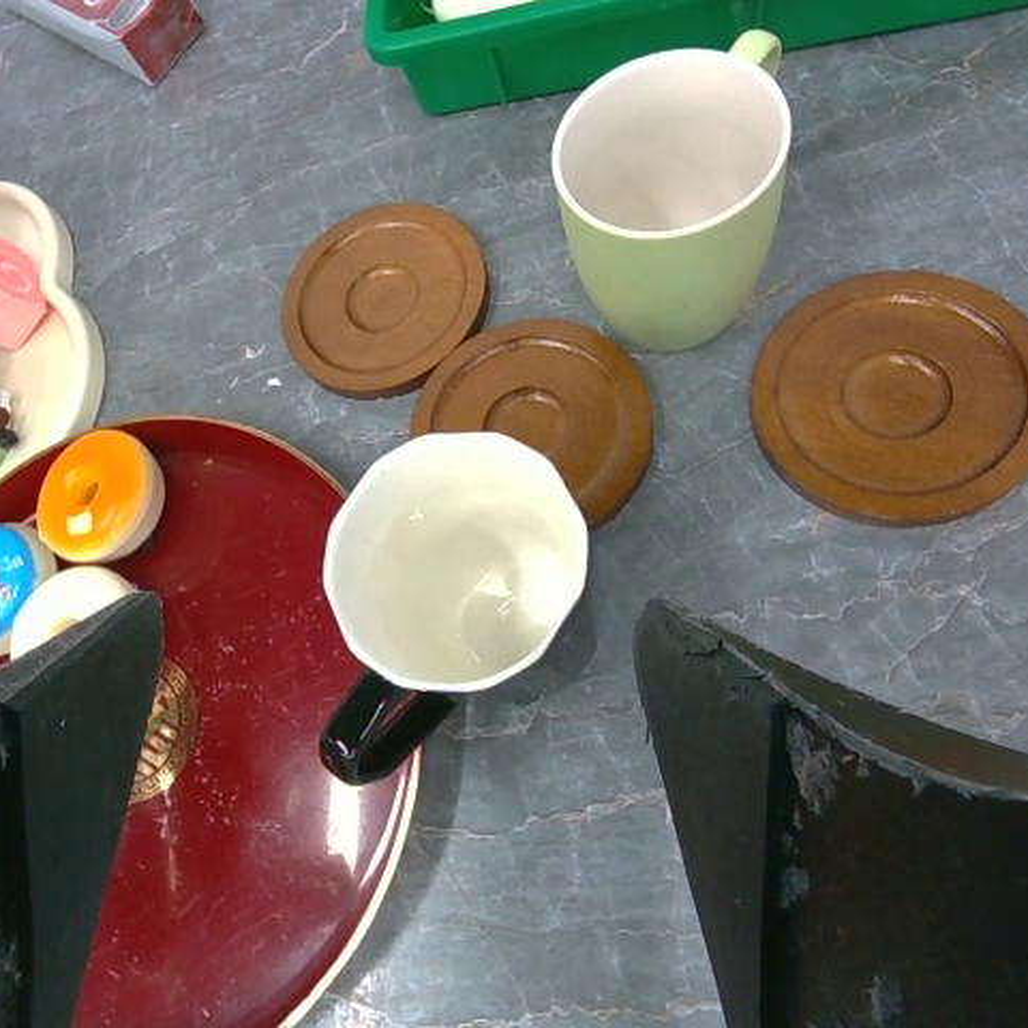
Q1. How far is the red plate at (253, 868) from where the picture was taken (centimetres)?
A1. 35.6 centimetres.

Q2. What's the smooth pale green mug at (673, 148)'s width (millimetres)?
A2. 75 millimetres.

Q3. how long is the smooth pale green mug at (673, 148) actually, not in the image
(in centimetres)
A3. 11.2 centimetres.

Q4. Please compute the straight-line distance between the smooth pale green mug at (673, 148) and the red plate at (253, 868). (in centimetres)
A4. 34.6 centimetres.

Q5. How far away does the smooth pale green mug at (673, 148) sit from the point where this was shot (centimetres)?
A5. 33.8 centimetres.

